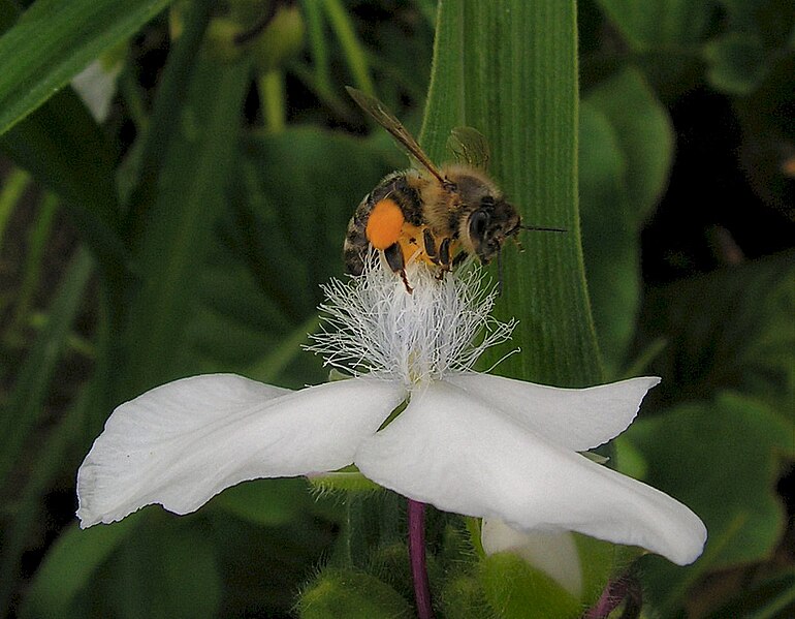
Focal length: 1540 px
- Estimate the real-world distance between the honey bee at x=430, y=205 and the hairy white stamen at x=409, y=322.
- 0.8 centimeters.
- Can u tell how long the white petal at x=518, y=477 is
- 2.0 centimeters.
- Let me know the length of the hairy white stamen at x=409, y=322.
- 1.4 centimeters.
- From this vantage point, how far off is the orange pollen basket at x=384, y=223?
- 10.6 centimeters.
